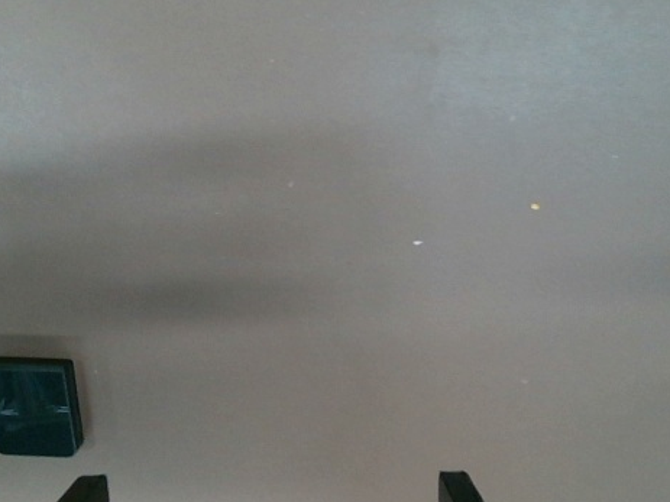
camera-to-point at (384, 122) distance: 38.3cm
sensor-to-point at (643, 171) distance: 38.3cm
depth to the point at (381, 223): 39.9cm
